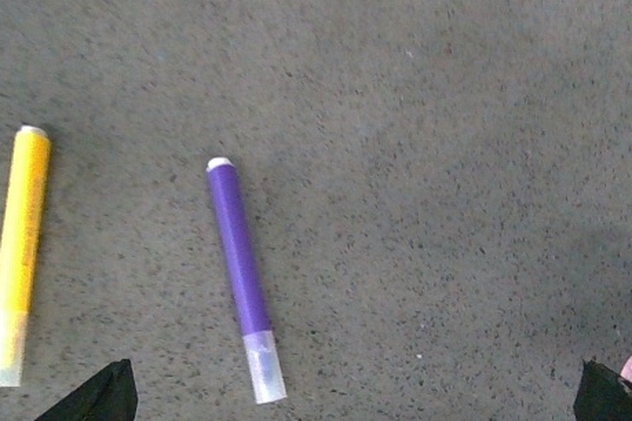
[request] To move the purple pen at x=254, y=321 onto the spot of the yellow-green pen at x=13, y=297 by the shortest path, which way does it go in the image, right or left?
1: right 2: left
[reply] 2
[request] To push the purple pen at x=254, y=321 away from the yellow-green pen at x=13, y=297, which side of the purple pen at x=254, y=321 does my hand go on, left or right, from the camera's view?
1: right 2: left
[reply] 2
